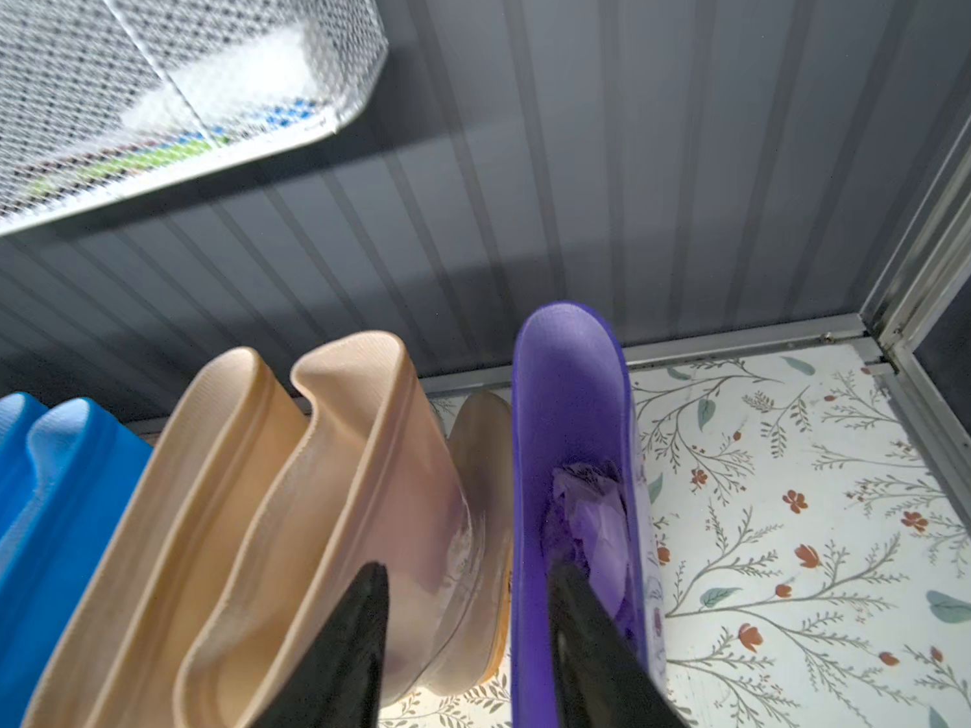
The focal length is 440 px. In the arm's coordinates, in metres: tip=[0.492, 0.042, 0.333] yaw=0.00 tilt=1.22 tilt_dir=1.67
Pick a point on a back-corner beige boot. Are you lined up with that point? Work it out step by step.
Back-corner beige boot: at (234, 427)
Where the gripper would land if it went straight down: (589, 713)
Offset right in the picture ≈ -0.135 m
Offset up in the picture ≈ 0.086 m
Picture right, in the arm's axes = (cos(yaw), sin(yaw)) = (cos(0.00), sin(0.00)) = (1.000, 0.000)
Picture up, in the arm's axes = (-sin(yaw), cos(yaw)) = (0.000, 1.000)
Move = offset right × picture right + offset up × picture up = -0.135 × (1.000, 0.000) + 0.086 × (0.000, 1.000) = (-0.135, 0.086) m
New position = tip + move = (0.492, 0.042) + (-0.135, 0.086) = (0.357, 0.128) m
Distance to move = √((-0.135)² + 0.086²) = 0.160 m
Lined up (within 0.02 m)? 0.160 ≥ 0.02, so no
